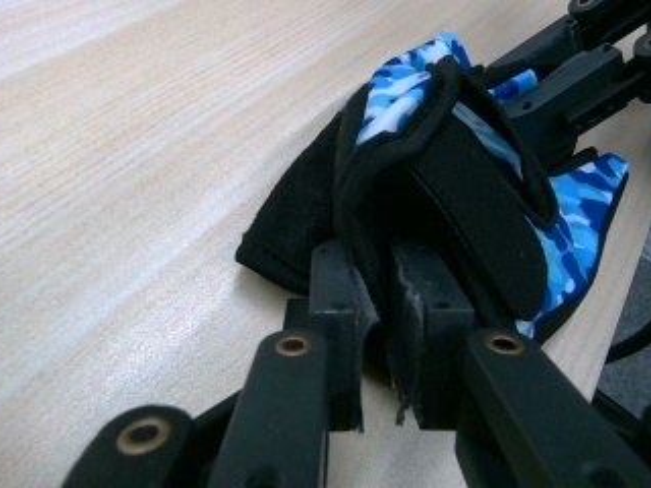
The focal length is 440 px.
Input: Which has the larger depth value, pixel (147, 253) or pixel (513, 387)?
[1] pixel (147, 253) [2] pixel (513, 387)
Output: 1
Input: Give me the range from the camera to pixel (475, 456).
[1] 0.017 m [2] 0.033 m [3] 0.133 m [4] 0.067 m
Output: 4
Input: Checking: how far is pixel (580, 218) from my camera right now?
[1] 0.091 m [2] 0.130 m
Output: 2
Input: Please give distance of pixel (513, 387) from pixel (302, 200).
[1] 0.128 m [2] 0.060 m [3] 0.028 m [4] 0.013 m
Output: 2
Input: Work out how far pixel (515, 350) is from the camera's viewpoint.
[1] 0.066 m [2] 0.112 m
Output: 1
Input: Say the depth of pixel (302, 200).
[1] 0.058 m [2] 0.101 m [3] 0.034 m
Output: 2
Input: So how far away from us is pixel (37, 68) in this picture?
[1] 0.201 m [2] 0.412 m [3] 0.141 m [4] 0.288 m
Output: 3
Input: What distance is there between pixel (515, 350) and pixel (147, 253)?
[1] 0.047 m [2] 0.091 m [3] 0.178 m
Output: 2
